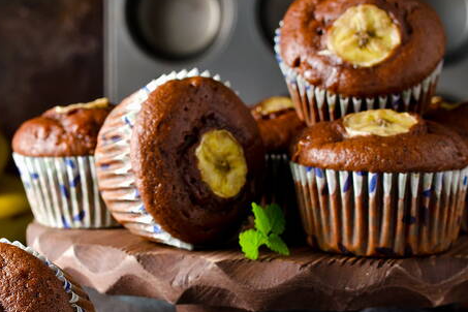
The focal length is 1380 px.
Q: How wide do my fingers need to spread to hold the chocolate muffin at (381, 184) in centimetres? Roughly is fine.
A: 7 centimeters
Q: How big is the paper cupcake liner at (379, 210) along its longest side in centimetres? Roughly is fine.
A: 6 centimeters
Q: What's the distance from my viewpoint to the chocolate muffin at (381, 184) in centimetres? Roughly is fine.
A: 54 centimeters
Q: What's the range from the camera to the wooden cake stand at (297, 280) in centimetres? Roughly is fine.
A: 53 centimeters
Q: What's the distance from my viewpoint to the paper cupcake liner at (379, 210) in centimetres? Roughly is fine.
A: 54 centimeters
